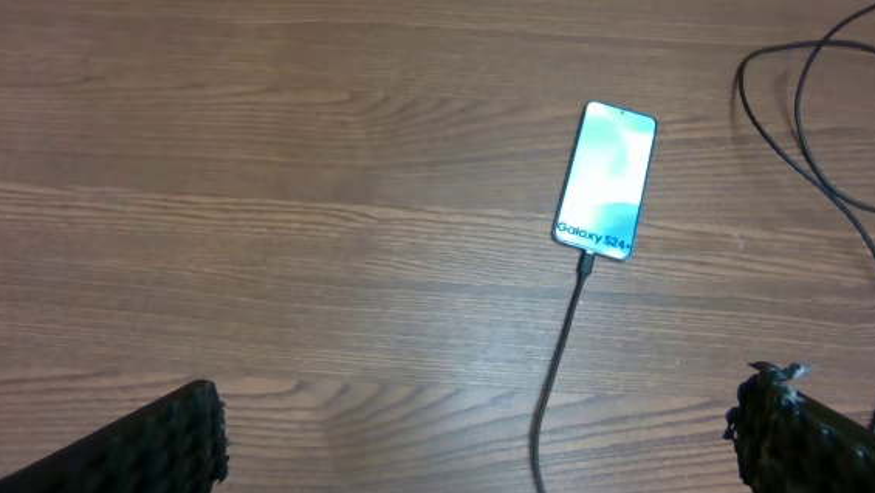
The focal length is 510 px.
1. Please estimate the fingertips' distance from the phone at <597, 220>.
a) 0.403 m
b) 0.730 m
a)
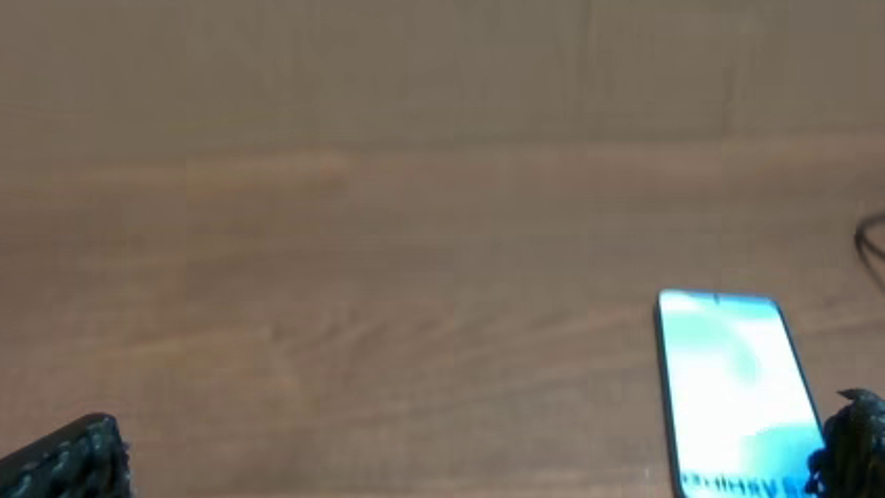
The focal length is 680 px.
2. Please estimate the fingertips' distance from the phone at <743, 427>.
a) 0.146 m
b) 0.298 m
b)
